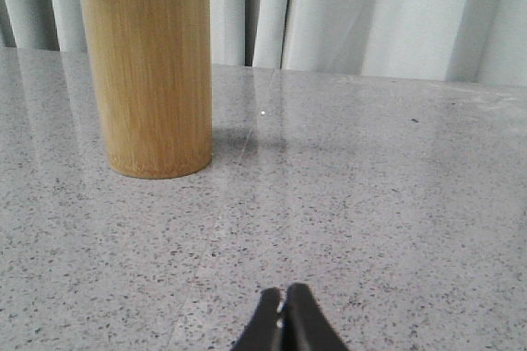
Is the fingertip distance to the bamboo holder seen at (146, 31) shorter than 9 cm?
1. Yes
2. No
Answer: 2
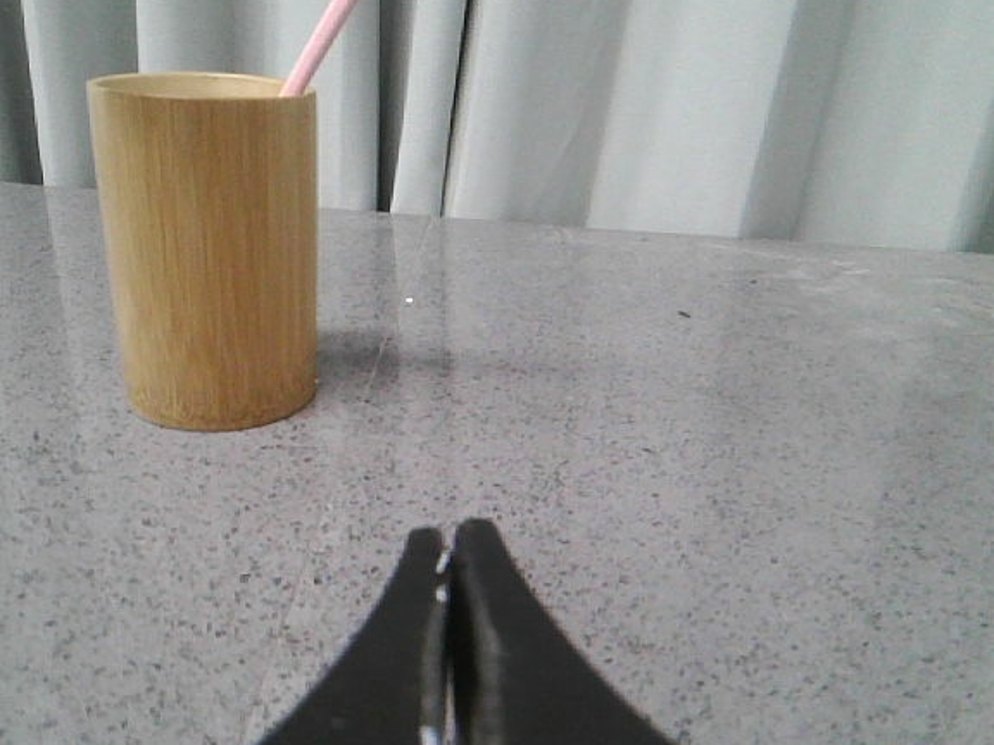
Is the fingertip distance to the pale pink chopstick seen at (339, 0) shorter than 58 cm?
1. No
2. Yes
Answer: 2
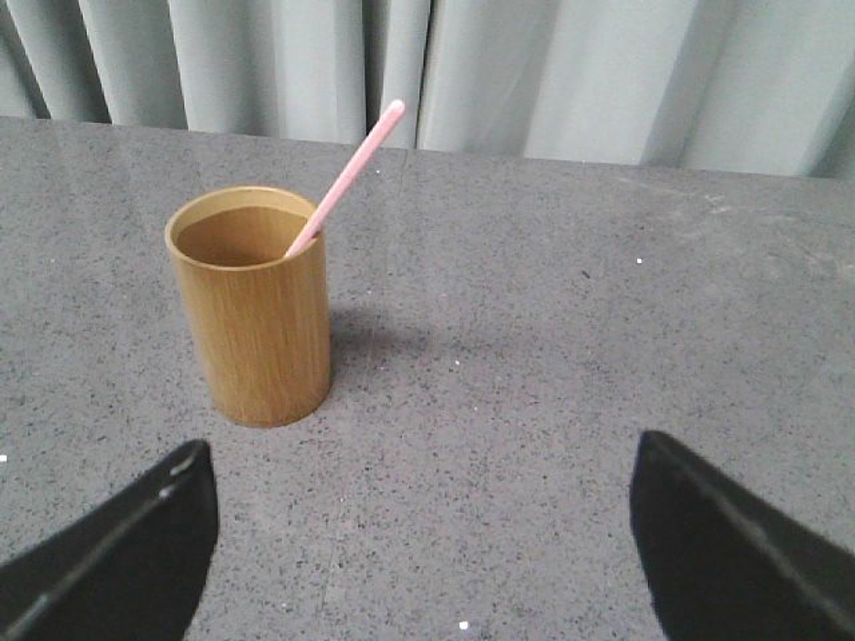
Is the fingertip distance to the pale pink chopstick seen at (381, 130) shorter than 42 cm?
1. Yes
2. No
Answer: 1
